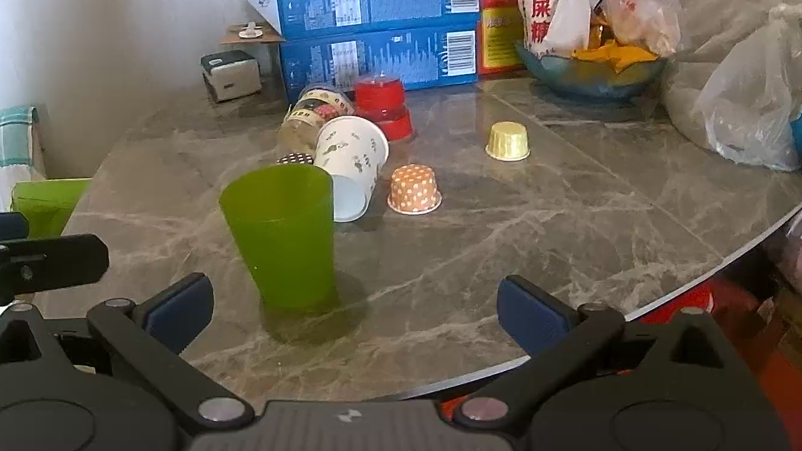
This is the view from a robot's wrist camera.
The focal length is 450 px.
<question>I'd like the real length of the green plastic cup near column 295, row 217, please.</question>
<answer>10.0 centimetres</answer>
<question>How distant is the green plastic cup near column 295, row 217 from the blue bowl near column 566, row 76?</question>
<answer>45.7 centimetres</answer>
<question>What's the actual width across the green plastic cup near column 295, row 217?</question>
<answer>6.4 centimetres</answer>
